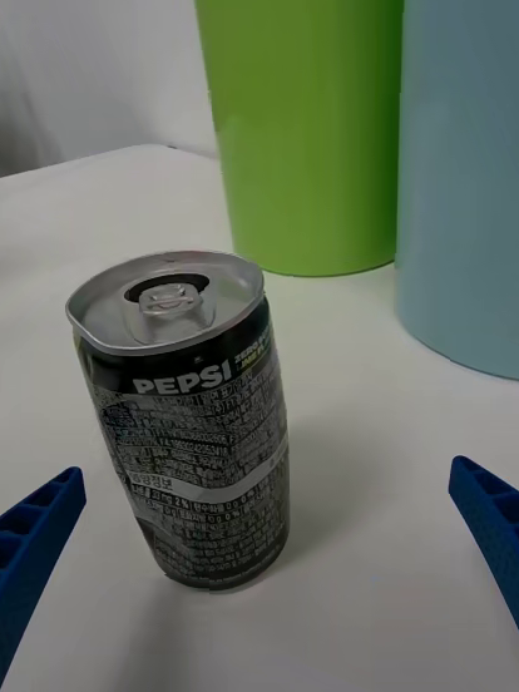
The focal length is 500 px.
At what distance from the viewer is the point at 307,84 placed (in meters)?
0.278

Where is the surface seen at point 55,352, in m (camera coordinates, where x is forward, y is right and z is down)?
(0.306, -0.126, 0.004)

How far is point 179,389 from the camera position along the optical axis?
0.119m

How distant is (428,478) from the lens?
0.198m

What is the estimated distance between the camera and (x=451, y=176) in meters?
0.214

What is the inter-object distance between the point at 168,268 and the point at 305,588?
115 mm

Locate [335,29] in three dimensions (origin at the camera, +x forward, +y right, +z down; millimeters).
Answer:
(260, 41, -171)

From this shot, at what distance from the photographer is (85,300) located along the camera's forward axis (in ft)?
0.437

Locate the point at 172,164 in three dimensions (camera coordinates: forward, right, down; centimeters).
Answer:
(67.5, -12.0, -25.0)

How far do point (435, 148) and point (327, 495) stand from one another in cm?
15.7

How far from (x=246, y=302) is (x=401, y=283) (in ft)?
0.598

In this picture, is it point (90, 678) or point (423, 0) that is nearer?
point (90, 678)

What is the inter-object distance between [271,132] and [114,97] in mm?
671

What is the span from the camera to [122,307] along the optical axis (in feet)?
0.426

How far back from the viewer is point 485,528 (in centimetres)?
12.1

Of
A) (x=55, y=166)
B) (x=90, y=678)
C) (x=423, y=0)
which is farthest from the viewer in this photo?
(x=55, y=166)

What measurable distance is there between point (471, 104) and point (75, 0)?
870 mm

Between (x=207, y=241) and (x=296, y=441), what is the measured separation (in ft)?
0.836

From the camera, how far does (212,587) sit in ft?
0.546

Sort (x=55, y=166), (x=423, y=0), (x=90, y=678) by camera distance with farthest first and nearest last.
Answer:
(x=55, y=166)
(x=423, y=0)
(x=90, y=678)

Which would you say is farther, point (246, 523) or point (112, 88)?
point (112, 88)

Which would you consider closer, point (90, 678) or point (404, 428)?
point (90, 678)

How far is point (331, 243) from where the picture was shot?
335 mm
